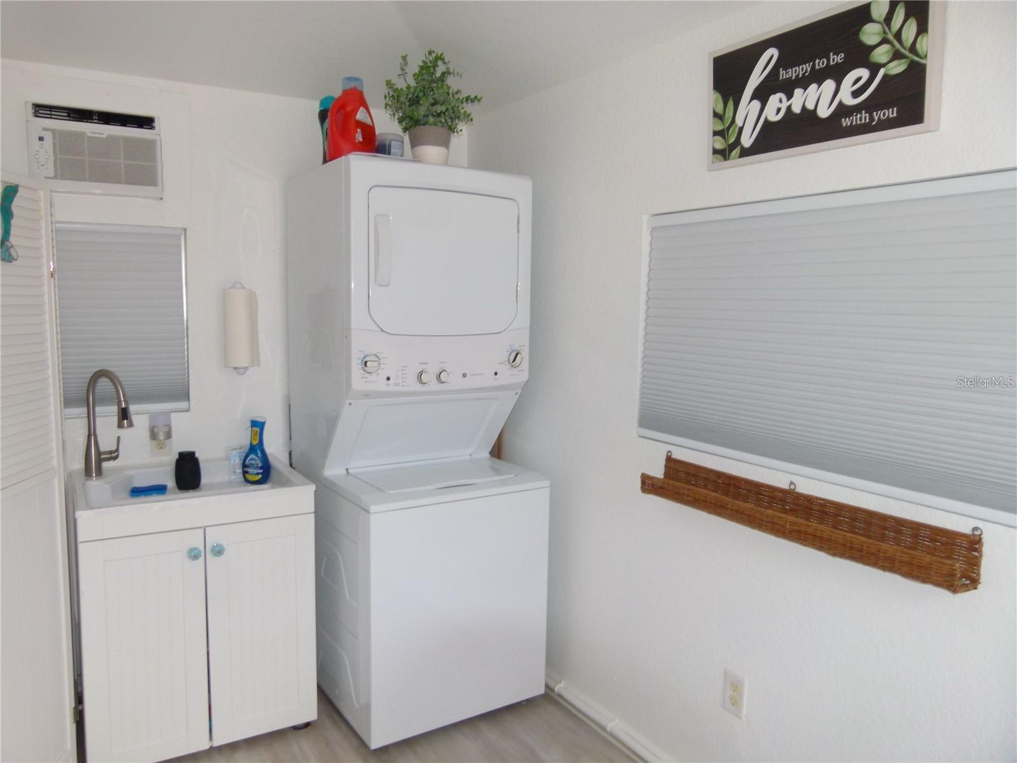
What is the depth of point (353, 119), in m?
2.407
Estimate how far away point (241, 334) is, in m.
2.656
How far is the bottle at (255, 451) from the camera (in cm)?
250.4
